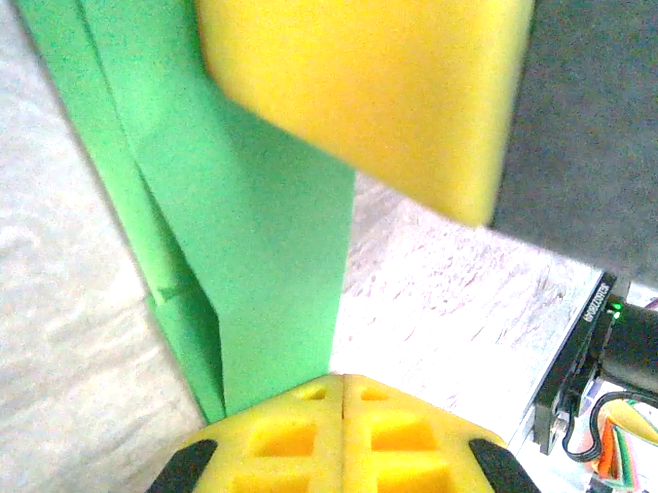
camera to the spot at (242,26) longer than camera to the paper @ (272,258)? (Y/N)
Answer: N.
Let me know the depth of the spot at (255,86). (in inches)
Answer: 1.8 inches.
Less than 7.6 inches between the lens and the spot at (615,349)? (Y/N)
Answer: N.
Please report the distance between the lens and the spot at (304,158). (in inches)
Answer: 2.8 inches.
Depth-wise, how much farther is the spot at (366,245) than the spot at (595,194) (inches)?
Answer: 2.2 inches.
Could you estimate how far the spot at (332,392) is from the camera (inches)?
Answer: 3.1 inches.
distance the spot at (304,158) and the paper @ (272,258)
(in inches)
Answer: 0.7 inches.
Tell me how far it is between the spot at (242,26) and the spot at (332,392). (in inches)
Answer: 2.6 inches.
